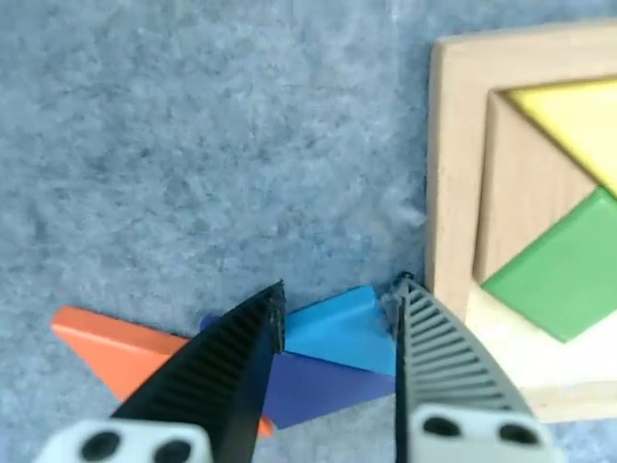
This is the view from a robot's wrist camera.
farther from camera (the spot at 159,60 vs the spot at 604,440)	the spot at 604,440
farther from camera (the spot at 576,189 vs the spot at 92,400)	the spot at 92,400
the spot at 415,389 camera range	3 inches
the spot at 119,435 distance from lens	3 inches
the spot at 129,412 camera range	3 inches
distance between the spot at 129,412 and the spot at 415,389	2 inches
point-to-point distance the spot at 604,440–the spot at 576,189	5 inches
real distance the spot at 119,435 to the spot at 159,60	3 inches
